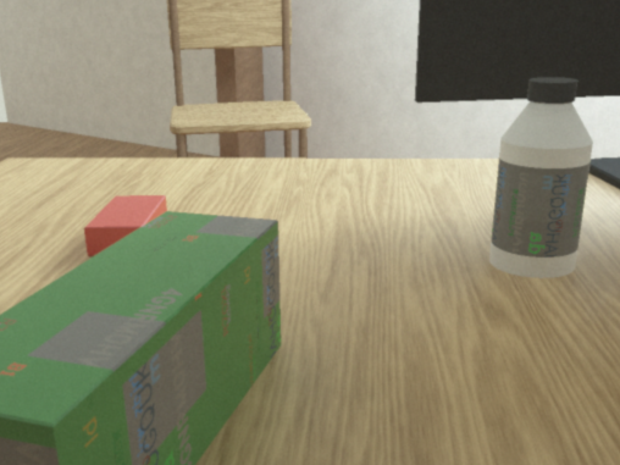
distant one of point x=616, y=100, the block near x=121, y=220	Point x=616, y=100.
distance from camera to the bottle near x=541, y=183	0.487 m.
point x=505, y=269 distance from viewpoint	0.517 m.
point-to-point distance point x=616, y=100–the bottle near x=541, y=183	2.418 m.
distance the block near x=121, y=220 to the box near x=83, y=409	0.358 m.
